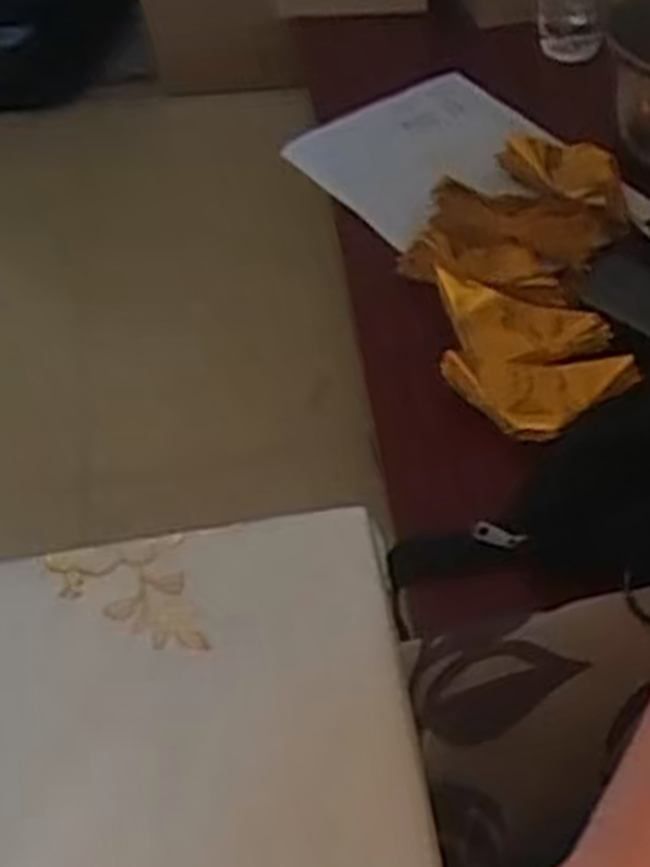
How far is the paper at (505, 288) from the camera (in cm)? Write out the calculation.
Opposite edges: (522, 134), (524, 442)
Physical span ≈ 24.7 cm
Span in the image = √((524 - 522)² + (442 - 134)²) = 308 px
Focal length ≈ 1160 px
Depth = focal length × physical span / span in the image = 1160 × 24.7 / 308 = 93.0 cm
